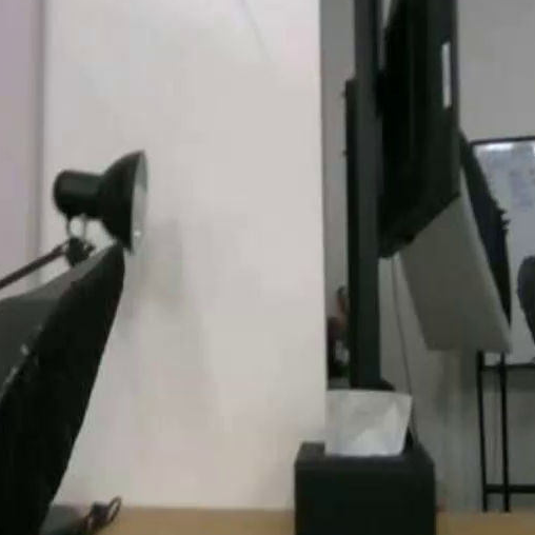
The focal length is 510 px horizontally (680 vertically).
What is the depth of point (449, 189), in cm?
85.6
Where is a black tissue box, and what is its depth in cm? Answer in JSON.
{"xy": [356, 502], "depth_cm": 70.8}
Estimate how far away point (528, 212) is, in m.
2.661
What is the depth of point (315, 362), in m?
0.888
